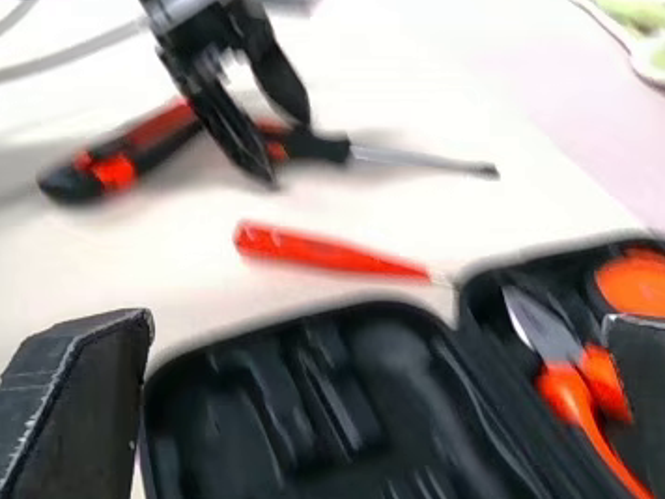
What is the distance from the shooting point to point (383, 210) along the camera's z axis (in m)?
0.432

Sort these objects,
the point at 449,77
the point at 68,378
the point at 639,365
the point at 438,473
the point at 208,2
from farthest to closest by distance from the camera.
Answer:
the point at 449,77 → the point at 208,2 → the point at 438,473 → the point at 639,365 → the point at 68,378

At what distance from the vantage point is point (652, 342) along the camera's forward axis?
0.090m

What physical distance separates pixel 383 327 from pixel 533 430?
83mm

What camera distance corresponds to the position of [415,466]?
0.279 metres

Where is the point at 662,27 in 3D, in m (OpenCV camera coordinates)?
(0.272, -0.183, 0.625)

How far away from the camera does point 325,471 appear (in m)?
0.278

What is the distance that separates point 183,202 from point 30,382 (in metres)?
0.366

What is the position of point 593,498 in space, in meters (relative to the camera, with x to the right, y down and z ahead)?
(0.095, 0.090, 0.262)

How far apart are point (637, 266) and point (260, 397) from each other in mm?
197

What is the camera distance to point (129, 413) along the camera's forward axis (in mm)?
90

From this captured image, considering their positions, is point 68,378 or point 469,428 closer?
point 68,378

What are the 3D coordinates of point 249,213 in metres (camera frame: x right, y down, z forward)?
(-0.047, -0.020, 0.423)

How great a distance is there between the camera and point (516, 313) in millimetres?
335

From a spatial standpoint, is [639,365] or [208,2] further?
[208,2]

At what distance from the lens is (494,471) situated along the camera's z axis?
274 mm

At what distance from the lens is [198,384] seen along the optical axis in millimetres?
304

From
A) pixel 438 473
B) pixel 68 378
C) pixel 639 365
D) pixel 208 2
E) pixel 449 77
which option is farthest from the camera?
pixel 449 77

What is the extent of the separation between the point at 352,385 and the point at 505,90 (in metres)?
0.328

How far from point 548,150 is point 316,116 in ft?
0.508

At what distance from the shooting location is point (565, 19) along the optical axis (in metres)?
0.678

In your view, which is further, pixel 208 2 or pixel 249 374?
pixel 208 2

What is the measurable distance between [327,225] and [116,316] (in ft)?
1.065
